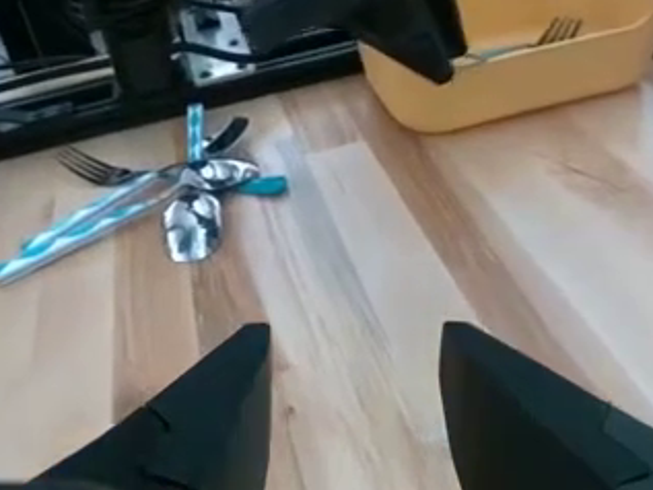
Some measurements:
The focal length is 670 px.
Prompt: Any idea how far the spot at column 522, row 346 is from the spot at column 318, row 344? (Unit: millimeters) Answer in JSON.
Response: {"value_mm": 92}

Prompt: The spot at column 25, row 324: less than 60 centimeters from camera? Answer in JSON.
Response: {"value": true}

